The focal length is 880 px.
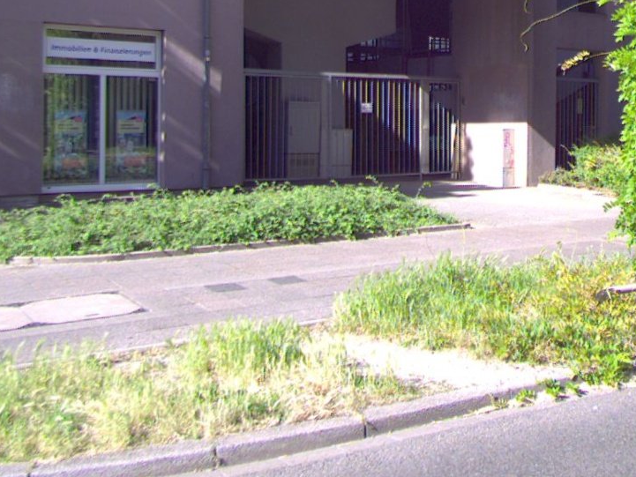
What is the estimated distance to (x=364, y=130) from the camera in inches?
849

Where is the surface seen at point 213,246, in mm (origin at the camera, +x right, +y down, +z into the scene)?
(-1072, 61, 9591)

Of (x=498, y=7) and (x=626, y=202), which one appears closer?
(x=626, y=202)

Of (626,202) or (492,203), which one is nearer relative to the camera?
(626,202)

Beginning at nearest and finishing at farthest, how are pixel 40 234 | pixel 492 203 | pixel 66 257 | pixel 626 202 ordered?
pixel 626 202 → pixel 66 257 → pixel 40 234 → pixel 492 203

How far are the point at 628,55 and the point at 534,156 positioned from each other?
980 cm

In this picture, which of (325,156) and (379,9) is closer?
(325,156)

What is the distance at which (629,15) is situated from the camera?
731cm

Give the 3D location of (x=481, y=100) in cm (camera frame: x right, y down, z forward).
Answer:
(345, -279, 1811)

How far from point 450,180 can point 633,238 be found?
1042cm

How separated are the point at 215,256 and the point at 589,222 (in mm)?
5159

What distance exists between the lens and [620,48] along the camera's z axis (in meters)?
7.64

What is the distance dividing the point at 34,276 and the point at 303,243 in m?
2.82

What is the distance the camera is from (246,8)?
1803cm

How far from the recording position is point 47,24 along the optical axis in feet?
47.4

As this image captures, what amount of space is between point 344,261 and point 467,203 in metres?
5.29

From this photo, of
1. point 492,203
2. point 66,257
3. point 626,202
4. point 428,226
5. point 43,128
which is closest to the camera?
point 626,202

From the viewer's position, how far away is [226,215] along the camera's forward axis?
32.9ft

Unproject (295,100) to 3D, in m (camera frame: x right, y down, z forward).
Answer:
(-0.46, -2.79, 18.42)

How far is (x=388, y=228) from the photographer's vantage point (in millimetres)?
10652

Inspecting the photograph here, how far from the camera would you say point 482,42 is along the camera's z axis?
707 inches

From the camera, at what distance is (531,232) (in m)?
10.7

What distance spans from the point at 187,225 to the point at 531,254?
373cm
